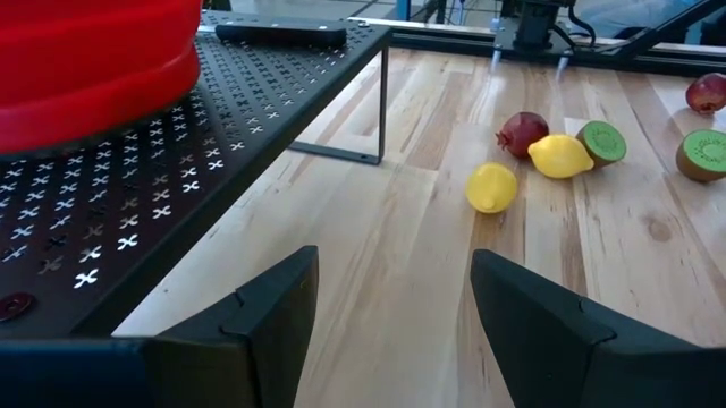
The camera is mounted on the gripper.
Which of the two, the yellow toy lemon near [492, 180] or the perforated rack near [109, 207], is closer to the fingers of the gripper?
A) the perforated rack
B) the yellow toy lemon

A

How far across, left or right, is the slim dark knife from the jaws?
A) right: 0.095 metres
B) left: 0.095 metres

B

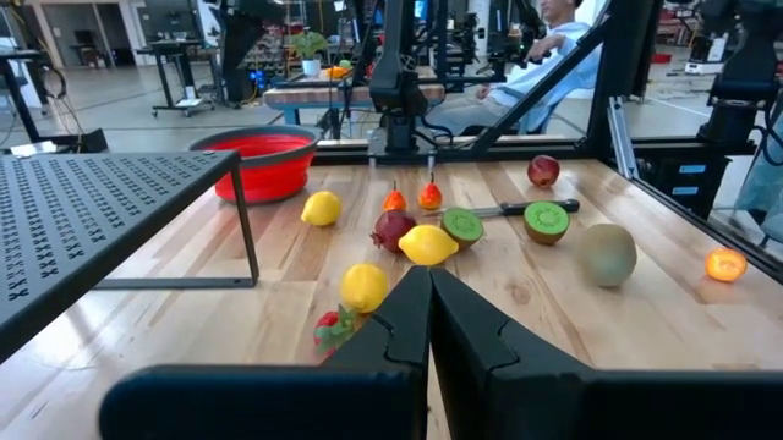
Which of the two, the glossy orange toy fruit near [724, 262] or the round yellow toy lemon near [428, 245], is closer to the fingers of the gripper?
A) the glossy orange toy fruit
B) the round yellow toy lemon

B

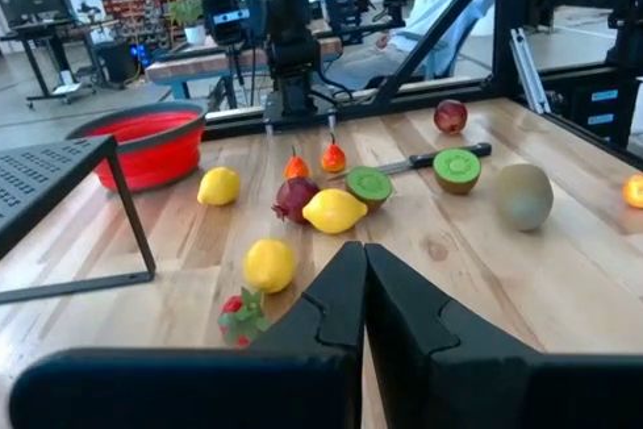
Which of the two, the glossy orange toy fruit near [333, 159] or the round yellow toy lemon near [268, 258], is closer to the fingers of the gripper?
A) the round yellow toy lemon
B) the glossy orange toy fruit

A

